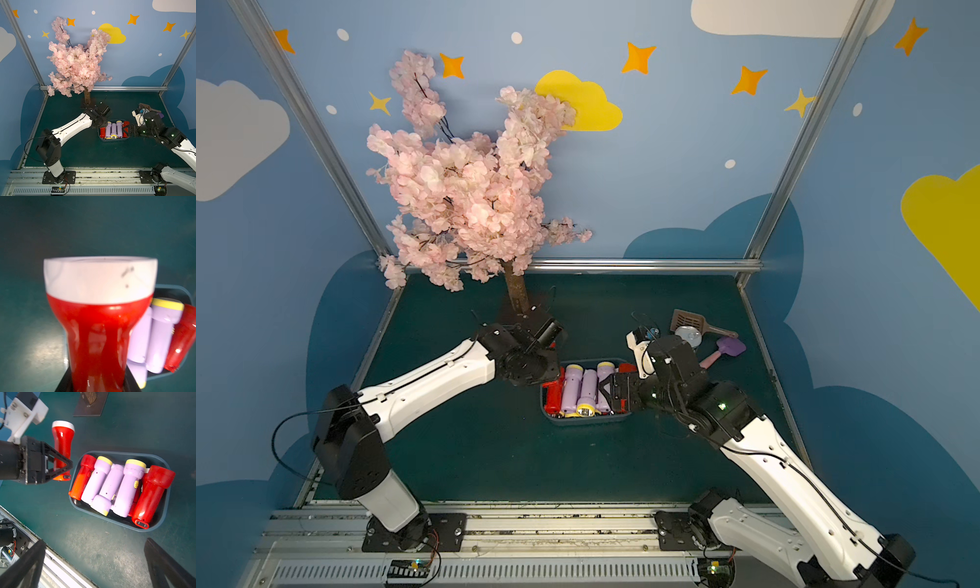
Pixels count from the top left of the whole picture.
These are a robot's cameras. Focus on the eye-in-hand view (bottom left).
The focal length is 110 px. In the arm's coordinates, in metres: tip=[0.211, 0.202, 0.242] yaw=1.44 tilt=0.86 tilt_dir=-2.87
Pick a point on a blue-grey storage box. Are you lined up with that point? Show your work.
Blue-grey storage box: pixel (166, 495)
Spot straight below the gripper: (126, 531)
Offset right in the picture: about 0.094 m
Offset up in the picture: about 0.071 m
Picture right, in the arm's axes = (cos(yaw), sin(yaw)) = (cos(1.44), sin(1.44)) = (0.130, 0.991)
Picture up, in the arm's axes = (-sin(yaw), cos(yaw)) = (-0.991, 0.130)
Move = offset right * picture right + offset up * picture up = 0.094 * (0.130, 0.991) + 0.071 * (-0.991, 0.130) = (-0.058, 0.102) m
New position = tip + move = (0.211, 0.202) + (-0.058, 0.102) = (0.153, 0.304) m
Length of the move = sqrt((-0.058)^2 + 0.102^2) = 0.117 m
Lined up (within 0.02 m)? 0.117 >= 0.02, so no
